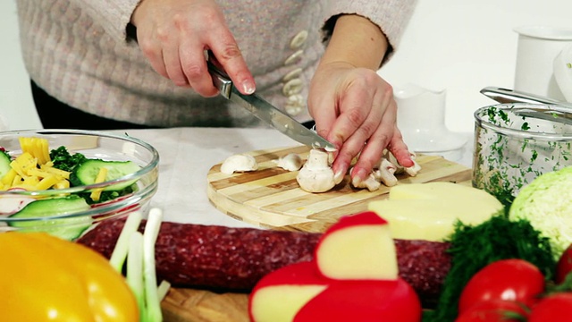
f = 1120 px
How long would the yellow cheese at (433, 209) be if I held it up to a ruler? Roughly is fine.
12 centimeters.
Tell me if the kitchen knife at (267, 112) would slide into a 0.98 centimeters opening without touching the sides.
No.
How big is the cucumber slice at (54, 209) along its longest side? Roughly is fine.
7 centimeters.
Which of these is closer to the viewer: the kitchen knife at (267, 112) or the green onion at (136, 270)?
The green onion.
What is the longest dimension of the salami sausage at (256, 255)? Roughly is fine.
32 centimeters.
